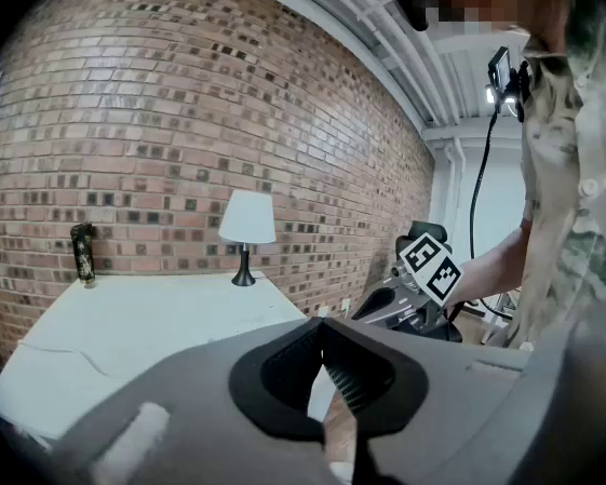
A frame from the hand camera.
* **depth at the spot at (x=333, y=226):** 99.9 cm.
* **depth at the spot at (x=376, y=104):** 99.9 cm.
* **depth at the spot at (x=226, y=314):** 42.5 cm.
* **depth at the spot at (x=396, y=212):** 147.6 cm.
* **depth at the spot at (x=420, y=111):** 143.3 cm.
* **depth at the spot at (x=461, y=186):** 162.0 cm.
